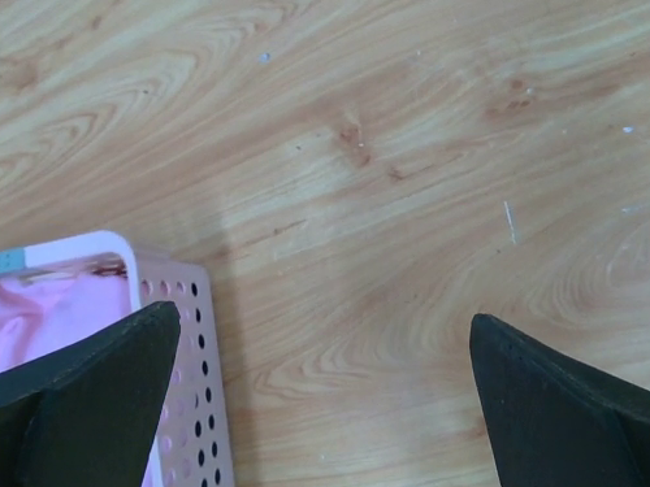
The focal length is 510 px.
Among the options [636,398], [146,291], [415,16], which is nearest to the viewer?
[636,398]

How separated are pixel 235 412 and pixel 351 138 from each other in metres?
0.175

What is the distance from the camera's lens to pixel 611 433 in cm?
7.4

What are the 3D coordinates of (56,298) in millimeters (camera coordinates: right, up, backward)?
(-154, -31, -289)

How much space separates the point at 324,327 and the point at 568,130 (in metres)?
0.166

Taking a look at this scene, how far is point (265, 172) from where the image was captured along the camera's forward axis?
307 mm

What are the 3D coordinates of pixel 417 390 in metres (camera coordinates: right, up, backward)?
(0.050, -0.079, -0.270)

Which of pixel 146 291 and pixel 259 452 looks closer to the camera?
pixel 146 291

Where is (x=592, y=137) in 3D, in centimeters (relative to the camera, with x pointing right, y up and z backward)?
(13.4, 5.3, -25.5)

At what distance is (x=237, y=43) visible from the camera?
0.321 metres

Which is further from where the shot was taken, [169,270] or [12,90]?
[12,90]

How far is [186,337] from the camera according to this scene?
10.64 inches

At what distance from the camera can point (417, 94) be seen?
28.3 centimetres

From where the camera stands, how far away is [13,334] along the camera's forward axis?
286 millimetres

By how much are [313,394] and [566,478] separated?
8.26 inches

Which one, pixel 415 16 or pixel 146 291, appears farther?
pixel 415 16

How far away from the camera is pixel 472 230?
268 millimetres

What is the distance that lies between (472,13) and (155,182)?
216mm

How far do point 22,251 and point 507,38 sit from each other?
0.273 meters

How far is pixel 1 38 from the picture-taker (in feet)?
1.253

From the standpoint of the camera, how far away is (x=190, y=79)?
0.329m

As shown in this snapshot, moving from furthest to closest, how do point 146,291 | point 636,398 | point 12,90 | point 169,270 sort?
point 12,90
point 169,270
point 146,291
point 636,398

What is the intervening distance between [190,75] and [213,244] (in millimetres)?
112
